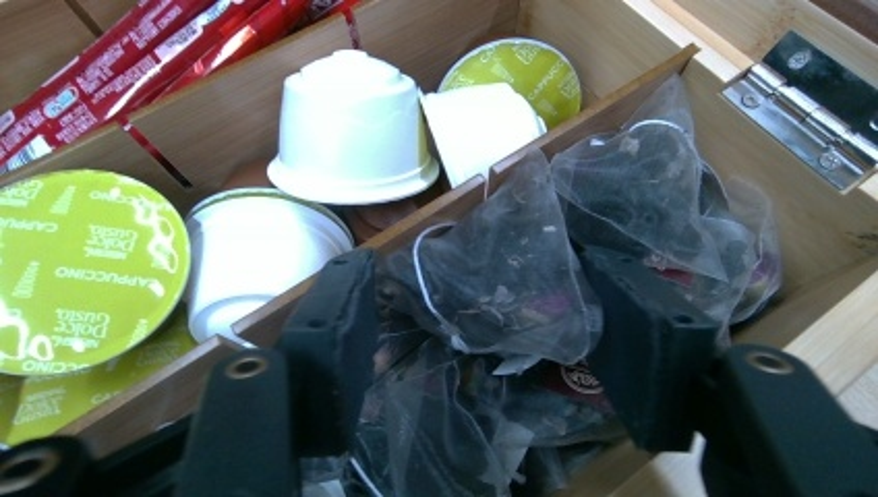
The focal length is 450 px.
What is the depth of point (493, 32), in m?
0.166
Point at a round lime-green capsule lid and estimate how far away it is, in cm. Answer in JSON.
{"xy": [92, 228], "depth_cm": 11.1}
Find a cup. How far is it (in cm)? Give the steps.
Position in the image: (353, 160)
Edges: (280, 127), (423, 127)
Apparent span = 423 - 280 = 143 px
Real span: about 4.0 cm
Distance from the camera = focal length * real span / apparent span = 450 * 4.0 / 143 = 12.6 cm
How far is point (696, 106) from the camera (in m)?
0.126
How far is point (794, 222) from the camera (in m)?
0.119
